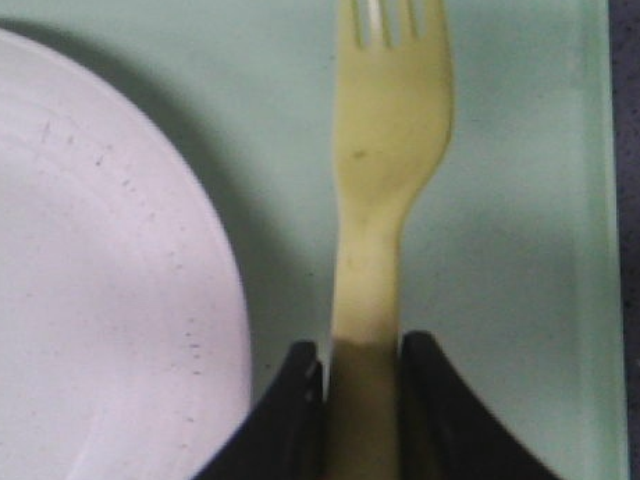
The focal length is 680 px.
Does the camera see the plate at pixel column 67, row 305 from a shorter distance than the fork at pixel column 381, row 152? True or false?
false

